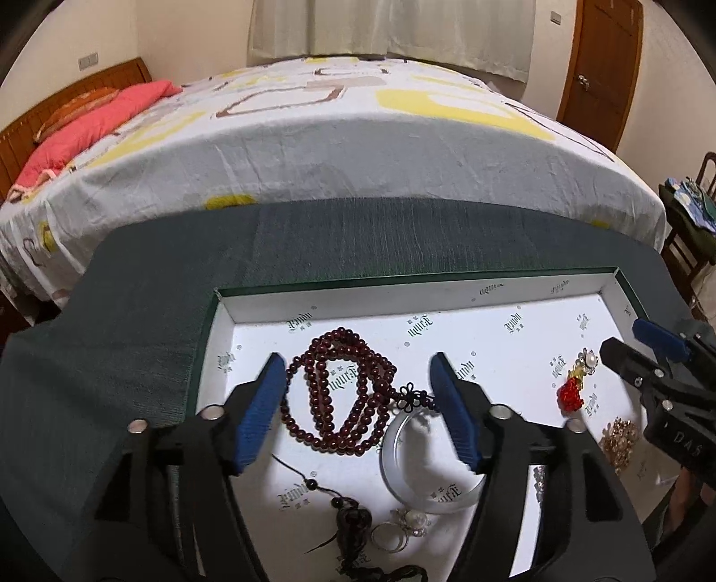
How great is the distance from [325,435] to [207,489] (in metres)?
0.091

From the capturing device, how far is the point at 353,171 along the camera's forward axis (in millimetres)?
295

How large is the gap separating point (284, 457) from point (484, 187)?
0.337 metres

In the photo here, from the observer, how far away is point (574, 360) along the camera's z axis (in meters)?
0.152

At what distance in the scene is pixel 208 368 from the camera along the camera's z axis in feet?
0.427

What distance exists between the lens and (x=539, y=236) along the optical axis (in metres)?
0.264

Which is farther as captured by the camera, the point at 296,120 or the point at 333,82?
the point at 333,82

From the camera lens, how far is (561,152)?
261 millimetres

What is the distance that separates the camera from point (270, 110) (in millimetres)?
321

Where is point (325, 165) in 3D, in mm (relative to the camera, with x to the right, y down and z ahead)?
(-38, -141, 292)

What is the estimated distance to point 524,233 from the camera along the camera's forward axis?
0.267 meters

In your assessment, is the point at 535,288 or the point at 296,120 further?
the point at 296,120

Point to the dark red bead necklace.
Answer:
(340, 394)

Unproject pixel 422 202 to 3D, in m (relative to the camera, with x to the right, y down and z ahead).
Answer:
(0.071, -0.097, 0.292)

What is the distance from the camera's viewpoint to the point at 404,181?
0.299 m

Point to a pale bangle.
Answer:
(430, 470)

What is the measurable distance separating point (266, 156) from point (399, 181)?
160 millimetres

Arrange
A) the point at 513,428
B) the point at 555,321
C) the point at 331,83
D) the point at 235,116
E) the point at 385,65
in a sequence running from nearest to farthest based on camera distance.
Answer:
the point at 513,428
the point at 555,321
the point at 235,116
the point at 331,83
the point at 385,65

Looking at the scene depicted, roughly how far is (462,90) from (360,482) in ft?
2.262
